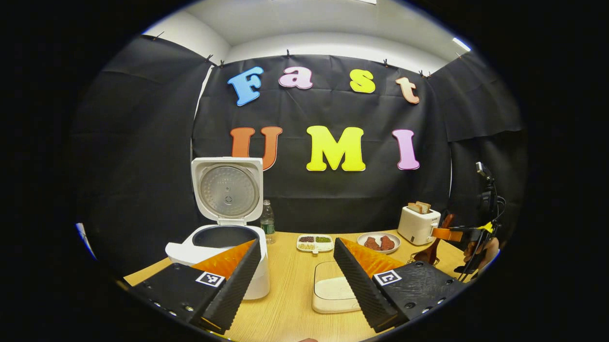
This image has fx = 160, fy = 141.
**Question:** From where the camera is, is pixel 225,237 the more distant one compared to pixel 320,178? Write 1 for yes and 0 for no.
**Answer:** 0

**Question:** What's the depth to pixel 248,200? Measure in mm. Reply in plain English.
**Answer:** 466 mm, roughly.

**Question:** Okay, how far behind pixel 212,186 does pixel 284,170 sit? Measure in mm. Reply in plain English.
**Answer:** Something like 395 mm.

**Question:** Which is nearer in depth, pixel 325,265 or pixel 403,93? Reply in plain English.
**Answer:** Should be pixel 325,265.

**Question:** how far pixel 284,170 from pixel 325,265
Measure in mm. Reply in plain English.
**Answer:** I'd say 566 mm.

